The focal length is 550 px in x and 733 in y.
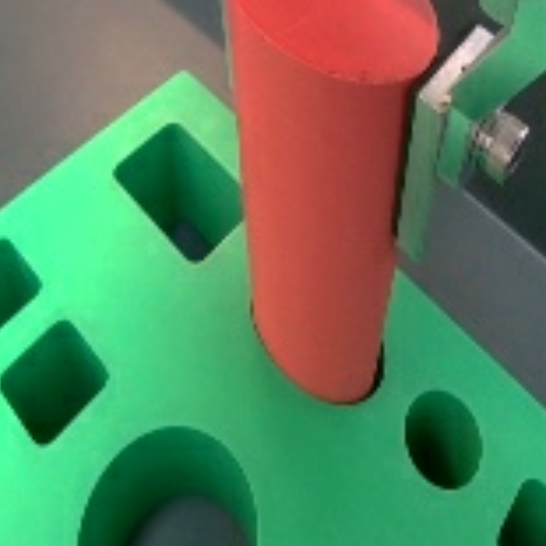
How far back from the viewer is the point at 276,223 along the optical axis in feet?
0.455

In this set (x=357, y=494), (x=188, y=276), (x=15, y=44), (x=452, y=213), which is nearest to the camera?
(x=357, y=494)

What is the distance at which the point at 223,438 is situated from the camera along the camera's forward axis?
0.182m

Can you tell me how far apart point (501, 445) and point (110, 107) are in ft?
0.795

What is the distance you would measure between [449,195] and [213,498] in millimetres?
176

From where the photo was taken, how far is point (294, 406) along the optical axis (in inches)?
7.39

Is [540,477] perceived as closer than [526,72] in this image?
No

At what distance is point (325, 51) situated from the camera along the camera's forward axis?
0.108m

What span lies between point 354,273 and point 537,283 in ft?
0.576

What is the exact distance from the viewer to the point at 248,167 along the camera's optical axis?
13.9 centimetres

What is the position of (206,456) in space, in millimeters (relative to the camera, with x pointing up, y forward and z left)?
(-48, 197, 23)

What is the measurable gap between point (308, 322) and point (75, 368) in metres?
0.106

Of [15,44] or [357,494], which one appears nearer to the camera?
[357,494]

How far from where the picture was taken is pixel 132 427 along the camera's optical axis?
18.2 centimetres

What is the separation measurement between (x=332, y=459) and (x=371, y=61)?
0.106 meters

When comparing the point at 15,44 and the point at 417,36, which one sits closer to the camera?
the point at 417,36

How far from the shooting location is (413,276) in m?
0.274

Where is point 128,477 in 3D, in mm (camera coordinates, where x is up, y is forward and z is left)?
(-52, 189, 48)

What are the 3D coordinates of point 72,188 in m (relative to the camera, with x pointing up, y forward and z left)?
(0.026, 0.225, 0.080)

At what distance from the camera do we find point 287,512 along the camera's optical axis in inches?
6.78

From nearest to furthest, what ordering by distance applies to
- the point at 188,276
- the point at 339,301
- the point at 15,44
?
the point at 339,301
the point at 188,276
the point at 15,44

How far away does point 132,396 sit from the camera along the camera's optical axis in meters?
0.187

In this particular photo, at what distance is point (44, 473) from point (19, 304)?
7.7cm
